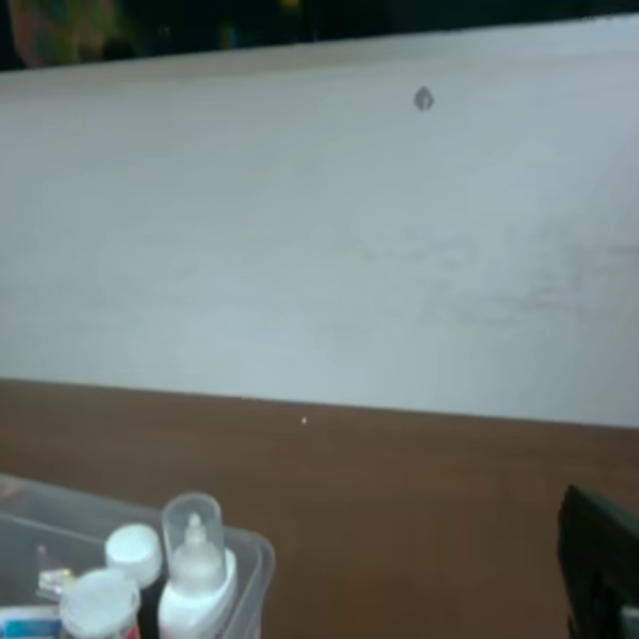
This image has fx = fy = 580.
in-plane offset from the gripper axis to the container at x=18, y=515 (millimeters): left by 157, then down by 228
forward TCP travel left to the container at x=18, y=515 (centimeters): 24.1
